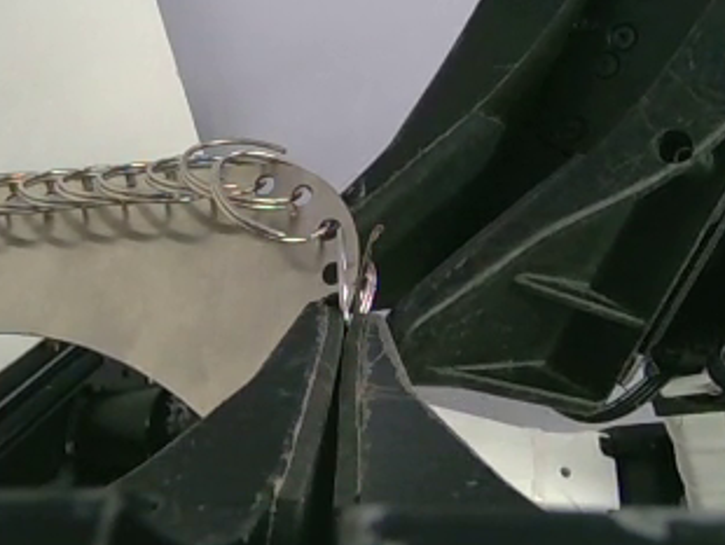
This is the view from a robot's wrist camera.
### Compared with the point at (485,202), is the point at (298,288) closer to the camera?
A) Yes
B) No
A)

### How far off is the point at (169,171) from whoever took this picture?
A) 33.7cm
B) 17.8cm
B)

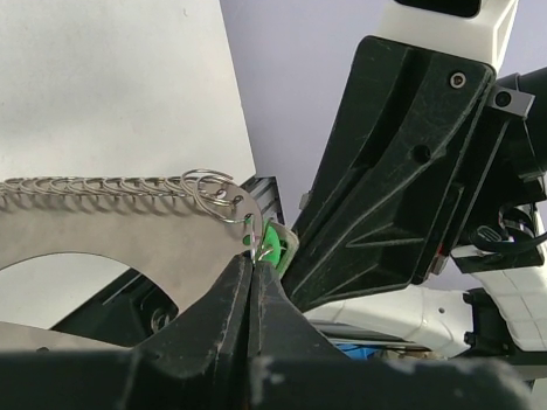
### Compared with the point at (521,279), is the flat grey metal plate at (131,230) closer to the camera?
A) No
B) Yes
B)

### How far off is the point at (319,23) from whoever took this picture?
A) 203.3cm
B) 68.9cm
C) 118.3cm
D) 40.1cm
B)

